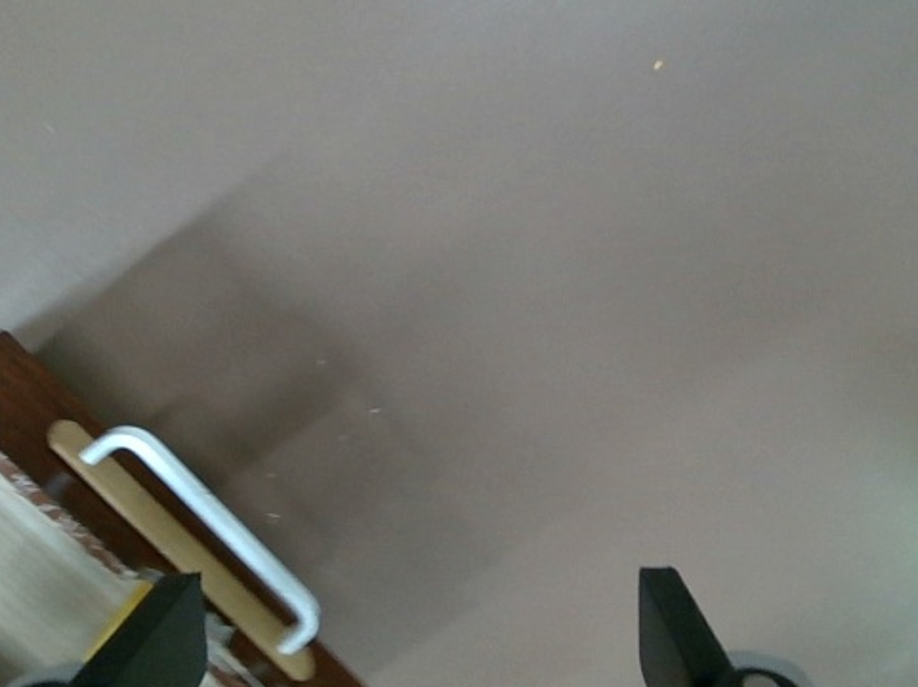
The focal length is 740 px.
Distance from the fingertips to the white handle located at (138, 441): 28 centimeters.
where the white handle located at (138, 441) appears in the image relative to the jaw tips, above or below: Above.
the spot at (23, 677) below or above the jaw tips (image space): Below.
